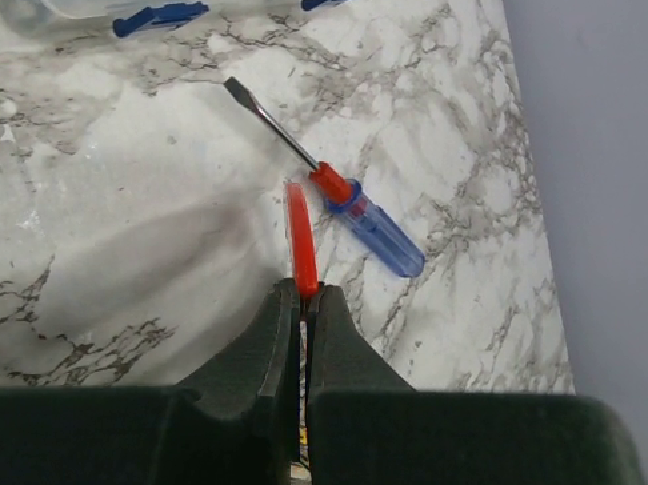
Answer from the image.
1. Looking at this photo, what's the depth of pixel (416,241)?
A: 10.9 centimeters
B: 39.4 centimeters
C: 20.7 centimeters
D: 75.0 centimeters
B: 39.4 centimeters
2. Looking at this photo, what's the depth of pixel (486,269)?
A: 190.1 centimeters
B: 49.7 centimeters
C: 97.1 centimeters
B: 49.7 centimeters
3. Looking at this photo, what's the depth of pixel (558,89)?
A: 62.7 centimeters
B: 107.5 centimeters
A: 62.7 centimeters
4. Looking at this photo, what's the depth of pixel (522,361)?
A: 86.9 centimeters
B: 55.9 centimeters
B: 55.9 centimeters
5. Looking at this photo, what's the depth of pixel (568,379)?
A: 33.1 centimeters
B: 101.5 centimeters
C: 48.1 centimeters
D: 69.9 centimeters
D: 69.9 centimeters
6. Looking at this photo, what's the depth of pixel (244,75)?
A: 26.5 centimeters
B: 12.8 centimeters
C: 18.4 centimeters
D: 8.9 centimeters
A: 26.5 centimeters
